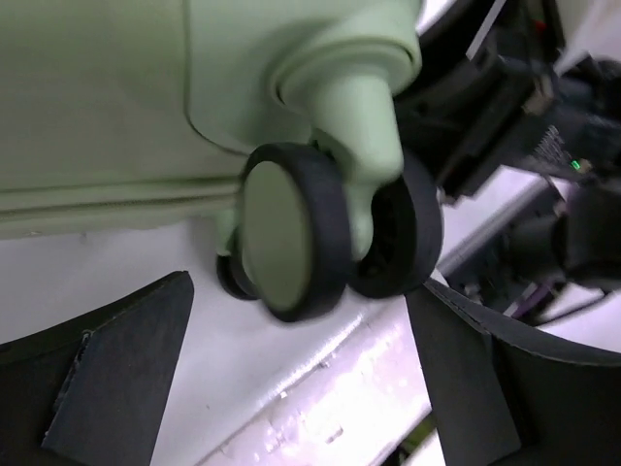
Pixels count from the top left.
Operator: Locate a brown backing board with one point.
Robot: This photo doesn't show any brown backing board.
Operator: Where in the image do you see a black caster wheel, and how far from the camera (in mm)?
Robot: [292, 228], 95 mm
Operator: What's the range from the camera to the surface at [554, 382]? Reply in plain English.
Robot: I'd estimate 59 mm.
